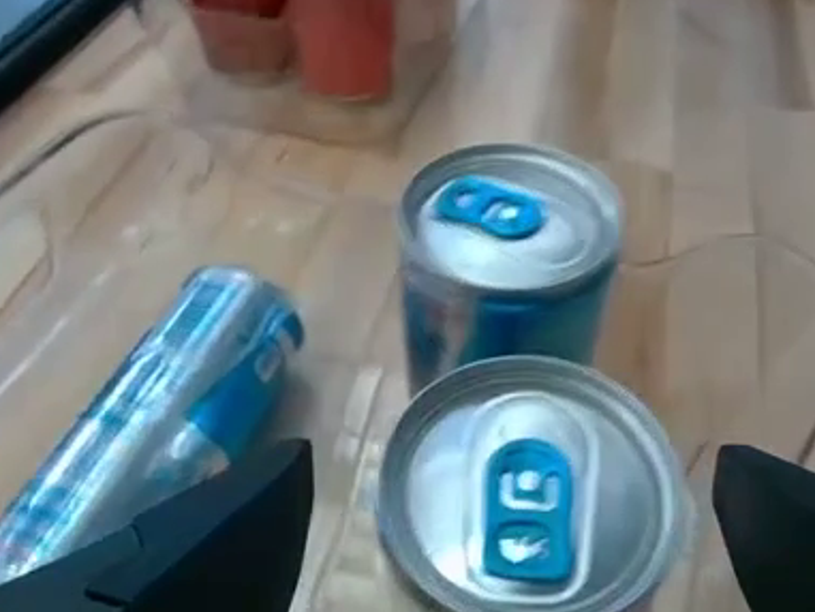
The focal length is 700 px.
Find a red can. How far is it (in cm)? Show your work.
Location: (349, 1)
Edge pixels: (296, 33), (394, 33)
Size in pixels = 394 − 296 = 98 px
Actual size ≈ 5.4 cm
Distance from the camera = focal length × actual size ÷ size in pixels = 700 × 5.4 ÷ 98 = 38.6 cm
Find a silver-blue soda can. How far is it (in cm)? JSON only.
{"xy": [174, 416], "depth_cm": 22.6}
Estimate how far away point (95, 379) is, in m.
0.300
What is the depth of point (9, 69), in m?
0.429
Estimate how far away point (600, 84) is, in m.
0.448
